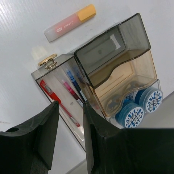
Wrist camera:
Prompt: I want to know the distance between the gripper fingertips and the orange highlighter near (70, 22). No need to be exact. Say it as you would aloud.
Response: nineteen centimetres

